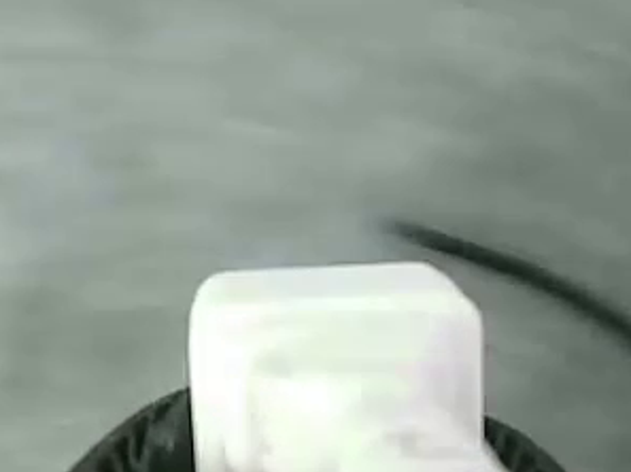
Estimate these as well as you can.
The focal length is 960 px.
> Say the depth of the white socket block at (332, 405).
The camera is 104mm from the white socket block at (332, 405).
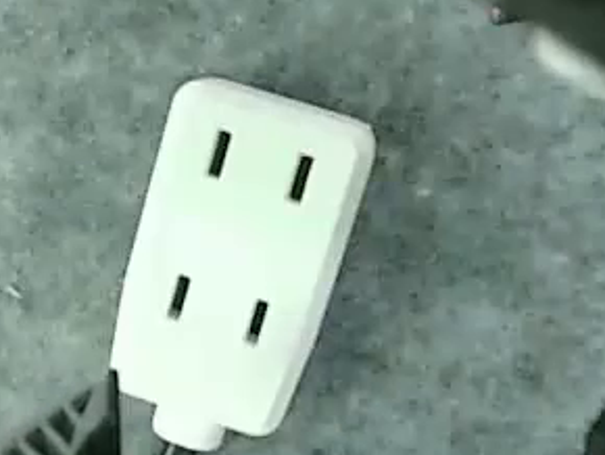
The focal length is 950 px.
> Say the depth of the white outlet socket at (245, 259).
The camera is 126mm from the white outlet socket at (245, 259).
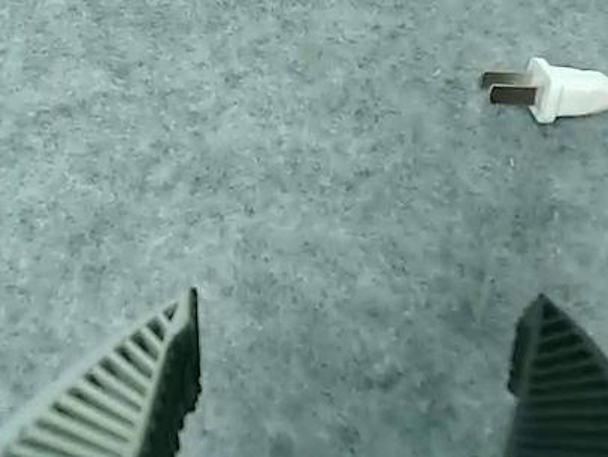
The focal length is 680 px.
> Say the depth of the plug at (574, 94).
The camera is 182mm from the plug at (574, 94).
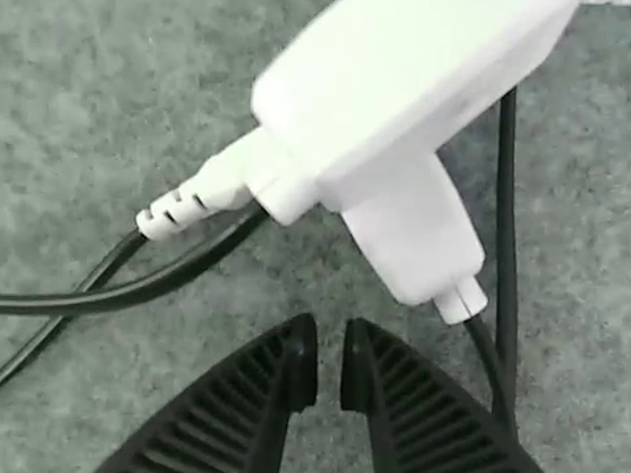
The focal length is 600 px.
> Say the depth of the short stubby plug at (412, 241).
The camera is 103mm from the short stubby plug at (412, 241).
